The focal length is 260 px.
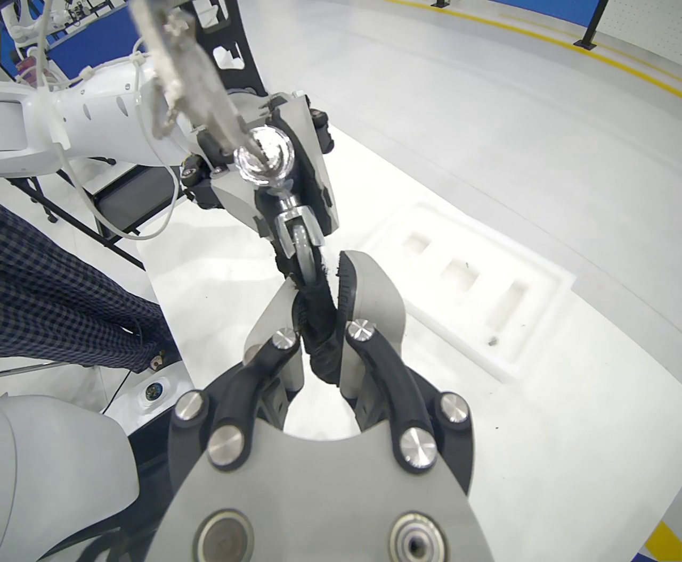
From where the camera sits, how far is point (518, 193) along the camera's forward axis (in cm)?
121.8

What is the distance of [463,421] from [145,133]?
330 millimetres

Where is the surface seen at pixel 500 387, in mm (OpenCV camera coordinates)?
(253, 171, 365)

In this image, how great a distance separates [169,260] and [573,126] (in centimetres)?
214.2

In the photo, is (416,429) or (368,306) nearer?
(416,429)

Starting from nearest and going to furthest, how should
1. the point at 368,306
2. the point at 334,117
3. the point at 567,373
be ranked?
1. the point at 368,306
2. the point at 567,373
3. the point at 334,117

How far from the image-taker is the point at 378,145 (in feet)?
5.040

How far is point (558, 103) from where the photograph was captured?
1478 millimetres

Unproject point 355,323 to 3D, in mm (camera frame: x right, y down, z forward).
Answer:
(8, 18, 90)

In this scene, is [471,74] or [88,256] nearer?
[88,256]

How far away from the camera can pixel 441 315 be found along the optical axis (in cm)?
39.3

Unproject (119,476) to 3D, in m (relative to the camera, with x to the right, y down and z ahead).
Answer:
(-0.304, 0.294, 0.340)

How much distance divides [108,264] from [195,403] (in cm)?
178.6

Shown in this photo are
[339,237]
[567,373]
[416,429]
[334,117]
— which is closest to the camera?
[416,429]

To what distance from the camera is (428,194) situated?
0.533 metres

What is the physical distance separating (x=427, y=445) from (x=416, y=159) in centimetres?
161.2

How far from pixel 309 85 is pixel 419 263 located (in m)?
2.156

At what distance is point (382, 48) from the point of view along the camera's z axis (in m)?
2.119

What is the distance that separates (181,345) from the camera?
0.477m

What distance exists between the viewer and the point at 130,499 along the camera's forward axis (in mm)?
335

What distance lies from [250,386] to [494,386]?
0.421 m

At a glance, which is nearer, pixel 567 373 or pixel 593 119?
pixel 567 373

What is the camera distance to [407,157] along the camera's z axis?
1455 mm
